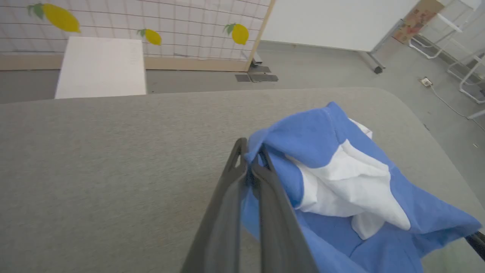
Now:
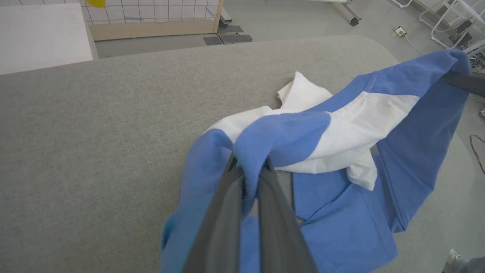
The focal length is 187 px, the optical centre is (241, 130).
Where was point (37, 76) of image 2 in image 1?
[115, 104]
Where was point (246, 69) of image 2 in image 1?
[270, 114]
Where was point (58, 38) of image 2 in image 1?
[119, 67]
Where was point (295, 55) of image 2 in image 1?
[314, 104]
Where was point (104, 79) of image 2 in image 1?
[161, 112]
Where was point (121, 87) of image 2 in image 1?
[173, 119]
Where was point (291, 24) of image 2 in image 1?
[316, 68]
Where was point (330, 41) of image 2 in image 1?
[348, 92]
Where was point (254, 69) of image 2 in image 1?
[277, 114]
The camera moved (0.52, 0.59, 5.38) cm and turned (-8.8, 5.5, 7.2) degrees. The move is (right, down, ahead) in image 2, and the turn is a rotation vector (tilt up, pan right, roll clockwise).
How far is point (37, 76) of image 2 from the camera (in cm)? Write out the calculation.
Match in image 1: (115, 104)
Lens distortion: too large to triangulate
Depth ≈ 18.7 cm
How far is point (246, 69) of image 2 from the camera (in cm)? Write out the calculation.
Match in image 1: (270, 114)
Lens distortion: small
Corrected for the turn = (270, 114) rotated by (8.8, -5.5, -7.2) degrees = (248, 82)
Disparity in y = 82 - 69 = 13 px
Pixels from centre = 82 - 130 = -48 px
Depth = (focal length * move down - pixels from centre * move ahead) / disparity = (187 * 0.59 - (-48) * 5.38) / 13 = (110.33 - (-258.24)) / 13 = 368.57 / 13 = 28.4 cm
